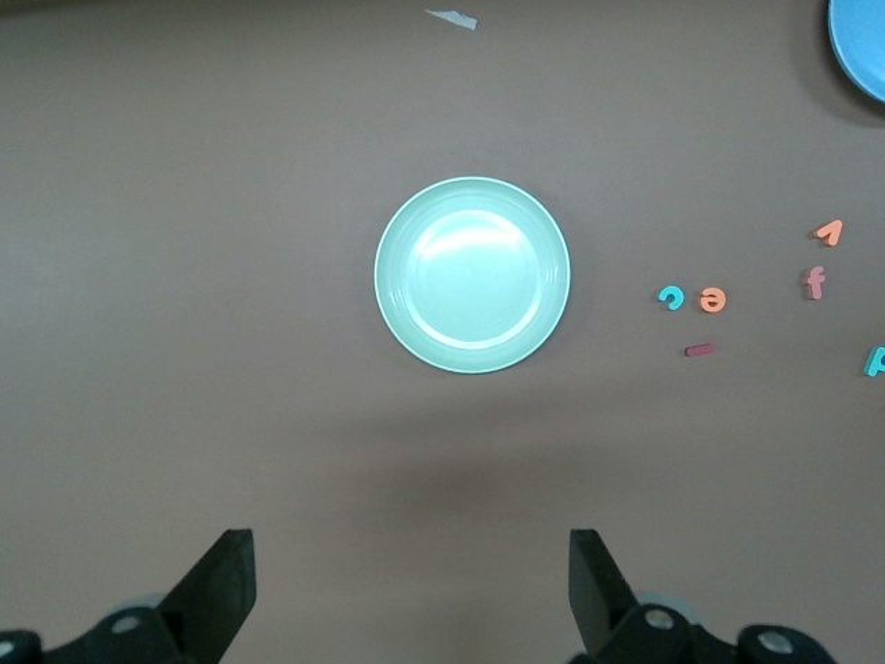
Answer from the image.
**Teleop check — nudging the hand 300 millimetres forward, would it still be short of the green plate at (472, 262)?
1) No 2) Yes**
2) Yes

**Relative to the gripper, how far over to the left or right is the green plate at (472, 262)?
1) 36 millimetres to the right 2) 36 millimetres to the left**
1) 36 millimetres to the right

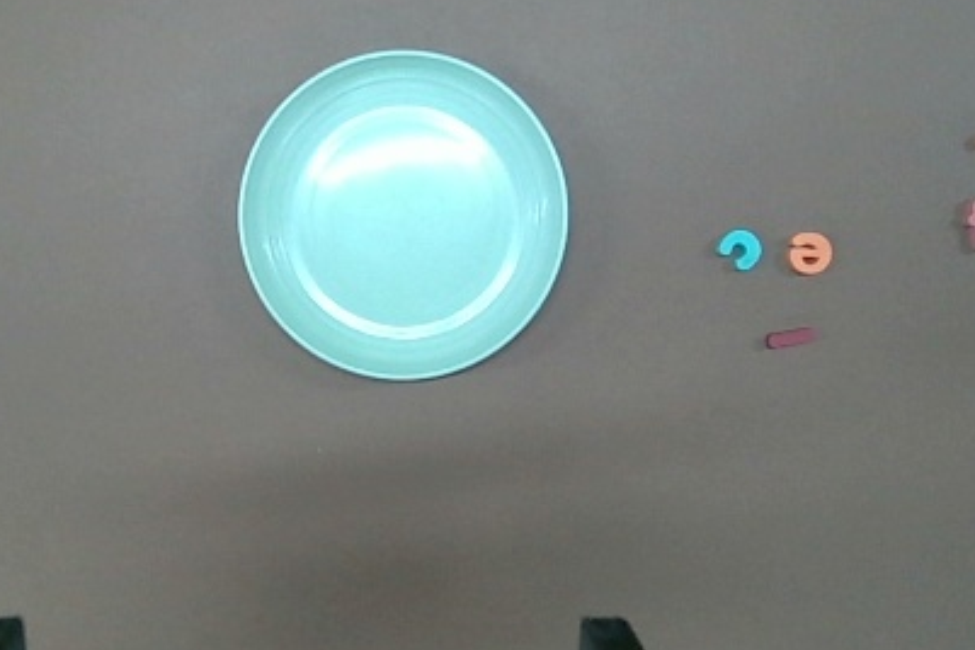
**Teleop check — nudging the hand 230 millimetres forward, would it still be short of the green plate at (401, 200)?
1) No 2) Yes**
2) Yes

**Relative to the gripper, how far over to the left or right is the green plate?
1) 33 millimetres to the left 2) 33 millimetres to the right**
2) 33 millimetres to the right

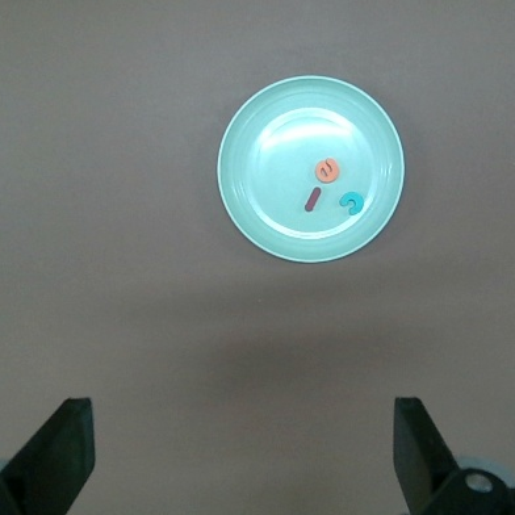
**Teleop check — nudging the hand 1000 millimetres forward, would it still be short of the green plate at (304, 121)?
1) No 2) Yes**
1) No

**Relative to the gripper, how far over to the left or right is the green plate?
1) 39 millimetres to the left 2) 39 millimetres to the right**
2) 39 millimetres to the right

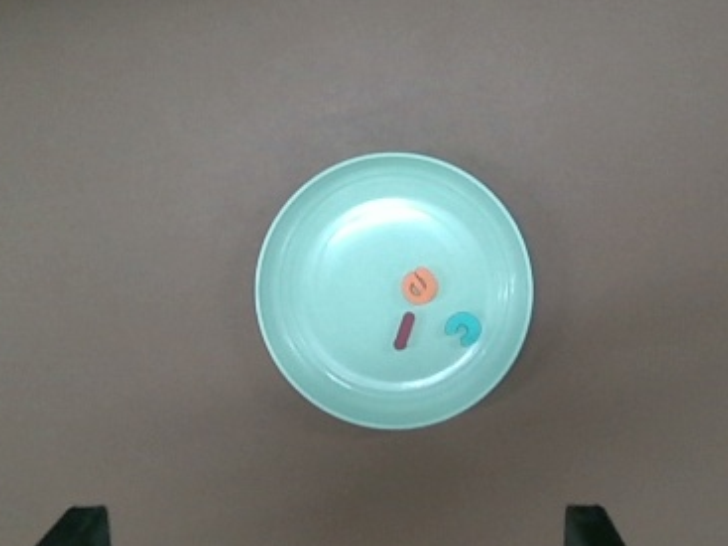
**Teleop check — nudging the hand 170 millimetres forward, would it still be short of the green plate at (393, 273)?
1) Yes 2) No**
1) Yes

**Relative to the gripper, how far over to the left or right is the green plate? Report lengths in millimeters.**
13 millimetres to the right

